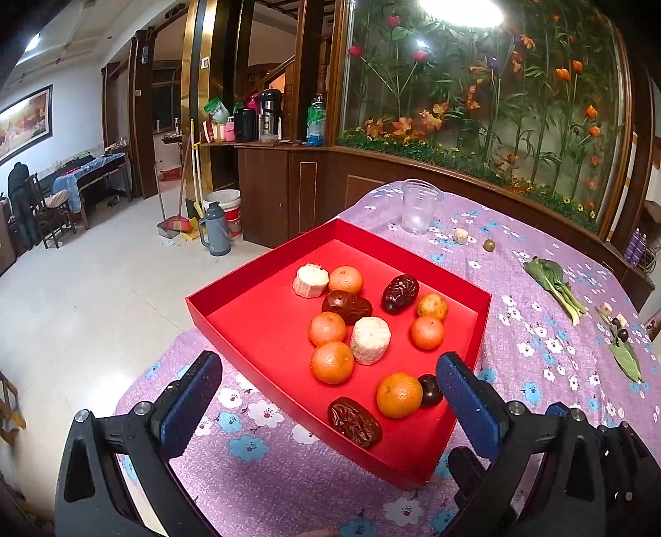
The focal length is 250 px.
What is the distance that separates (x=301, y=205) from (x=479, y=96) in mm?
1265

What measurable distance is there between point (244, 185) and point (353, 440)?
175.4 cm

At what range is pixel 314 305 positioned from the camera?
10.26 inches

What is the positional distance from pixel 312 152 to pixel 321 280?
52.77 inches

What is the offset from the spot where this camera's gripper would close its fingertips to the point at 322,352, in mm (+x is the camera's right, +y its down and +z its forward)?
(-5, 20, 54)

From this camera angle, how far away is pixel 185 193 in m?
2.003

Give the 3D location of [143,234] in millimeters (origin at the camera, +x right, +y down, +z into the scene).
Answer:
(-1762, -416, 1905)

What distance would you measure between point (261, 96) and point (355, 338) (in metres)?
1.888

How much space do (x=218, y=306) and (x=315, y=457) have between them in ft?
0.541

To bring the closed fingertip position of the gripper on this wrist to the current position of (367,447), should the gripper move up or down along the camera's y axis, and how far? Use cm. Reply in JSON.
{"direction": "down", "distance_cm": 7.4}

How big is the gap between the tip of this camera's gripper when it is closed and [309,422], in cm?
6.3

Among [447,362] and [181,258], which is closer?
[447,362]

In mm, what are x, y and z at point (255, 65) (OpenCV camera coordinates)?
(-624, -1776, 1497)

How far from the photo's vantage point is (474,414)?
2.69 inches

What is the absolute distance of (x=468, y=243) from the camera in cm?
43.5

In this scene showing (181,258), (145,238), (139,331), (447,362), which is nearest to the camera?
(447,362)

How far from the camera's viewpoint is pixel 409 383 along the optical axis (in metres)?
0.165

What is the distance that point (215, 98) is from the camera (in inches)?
53.59

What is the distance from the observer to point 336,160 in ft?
4.558

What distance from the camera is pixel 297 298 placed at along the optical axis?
26.5 cm

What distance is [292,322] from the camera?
0.239 m

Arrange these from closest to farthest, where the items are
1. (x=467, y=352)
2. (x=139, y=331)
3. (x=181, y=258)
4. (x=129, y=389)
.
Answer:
1. (x=129, y=389)
2. (x=467, y=352)
3. (x=139, y=331)
4. (x=181, y=258)

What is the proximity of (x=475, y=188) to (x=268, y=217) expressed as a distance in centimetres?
130.3

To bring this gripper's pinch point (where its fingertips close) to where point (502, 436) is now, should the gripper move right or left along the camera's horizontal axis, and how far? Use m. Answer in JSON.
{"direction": "right", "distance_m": 0.052}

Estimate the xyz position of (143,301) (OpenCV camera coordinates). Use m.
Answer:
(-1.144, 0.144, 1.250)

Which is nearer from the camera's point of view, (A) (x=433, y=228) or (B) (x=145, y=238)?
(A) (x=433, y=228)

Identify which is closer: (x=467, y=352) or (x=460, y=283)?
(x=467, y=352)
